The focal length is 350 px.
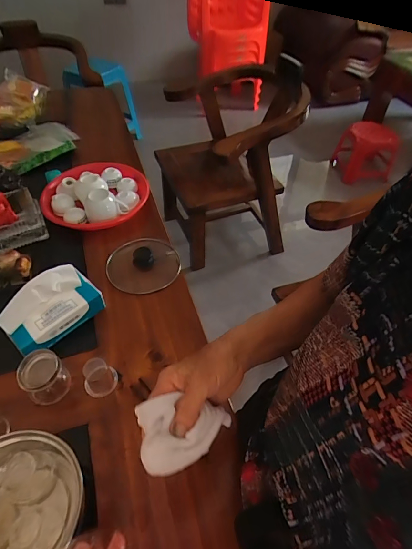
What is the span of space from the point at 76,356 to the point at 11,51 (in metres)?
1.615

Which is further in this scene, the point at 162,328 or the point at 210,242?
the point at 210,242

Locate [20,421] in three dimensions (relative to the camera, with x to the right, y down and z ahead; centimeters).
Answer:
(-29.0, 23.0, 54.5)

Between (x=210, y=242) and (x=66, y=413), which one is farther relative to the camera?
(x=210, y=242)

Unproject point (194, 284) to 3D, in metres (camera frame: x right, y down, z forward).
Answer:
(-0.051, 0.047, 1.600)

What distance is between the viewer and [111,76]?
168.1 cm

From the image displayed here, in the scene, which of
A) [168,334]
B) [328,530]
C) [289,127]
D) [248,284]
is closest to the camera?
[328,530]

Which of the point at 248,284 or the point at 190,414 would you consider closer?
the point at 190,414

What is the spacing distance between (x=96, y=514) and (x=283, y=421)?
0.313m

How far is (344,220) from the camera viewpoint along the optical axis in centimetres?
94.9

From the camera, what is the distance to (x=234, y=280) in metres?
1.612

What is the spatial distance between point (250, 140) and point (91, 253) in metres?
0.678

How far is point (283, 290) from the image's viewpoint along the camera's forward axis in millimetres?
1126

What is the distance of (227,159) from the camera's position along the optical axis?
1170mm

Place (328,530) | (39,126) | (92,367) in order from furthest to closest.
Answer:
(39,126) > (92,367) > (328,530)

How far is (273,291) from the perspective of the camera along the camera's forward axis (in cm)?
111.9

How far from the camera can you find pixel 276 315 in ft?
1.287

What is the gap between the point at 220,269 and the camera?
162.7cm

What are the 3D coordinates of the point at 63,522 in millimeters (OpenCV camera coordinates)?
(-176, 306, 431)

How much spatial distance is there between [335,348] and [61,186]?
30.37 inches

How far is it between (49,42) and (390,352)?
1891 mm

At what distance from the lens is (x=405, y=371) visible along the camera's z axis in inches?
8.26

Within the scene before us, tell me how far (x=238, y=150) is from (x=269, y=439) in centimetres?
102.0
